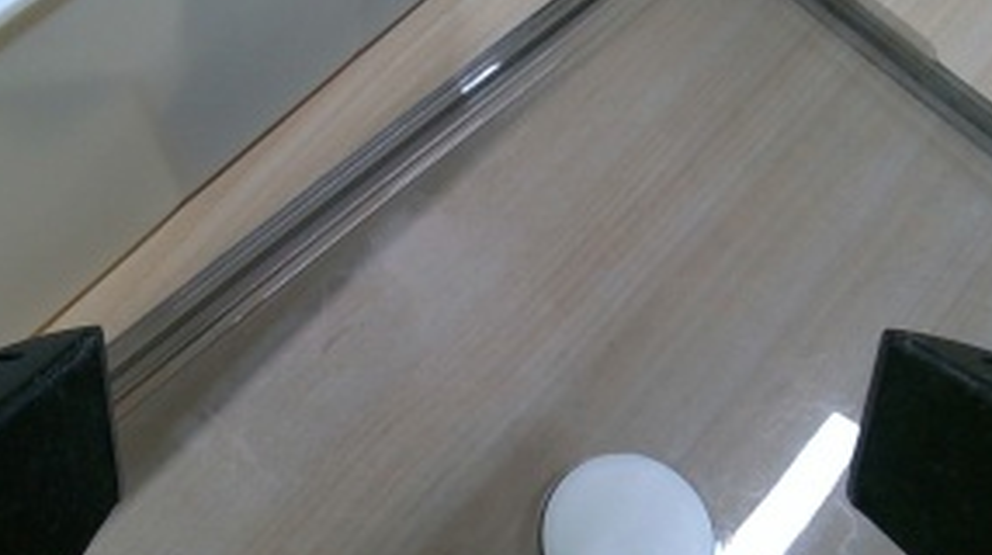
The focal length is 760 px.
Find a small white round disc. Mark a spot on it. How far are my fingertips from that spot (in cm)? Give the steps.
Where the fingertips would meet: at (500, 367), depth ~ 11.2 cm
Small white round disc: at (626, 525), depth ~ 15.4 cm
Ahead = object depth - fingertip depth = 15.4 - 11.2 = 4.2 cm
Right of the fingertips ~ 2.9 cm
Down from the fingertips ~ 3.3 cm
Straight-line distance = sqrt(ahead**2 + right**2 + down**2) = sqrt(4.2**2 + 2.9**2 + 3.3**2) = 6.1 cm
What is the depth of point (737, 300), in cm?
17.6
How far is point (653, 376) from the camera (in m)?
0.17
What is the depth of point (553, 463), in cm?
16.2
